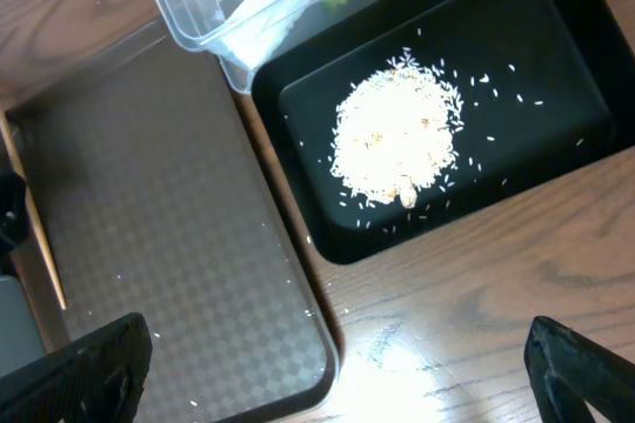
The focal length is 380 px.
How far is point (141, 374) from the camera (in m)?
0.093
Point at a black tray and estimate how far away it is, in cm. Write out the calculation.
Pixel: (556, 37)
Edge pixels: (283, 167), (617, 27)
Size in pixels = sqrt((617 - 283)^2 + (167 - 27)^2) = 362 px
Actual size: about 27.8 cm
Distance = focal length * actual size / size in pixels = 380 * 27.8 / 362 = 29.2 cm
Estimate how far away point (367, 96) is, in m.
0.344
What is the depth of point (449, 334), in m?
0.332
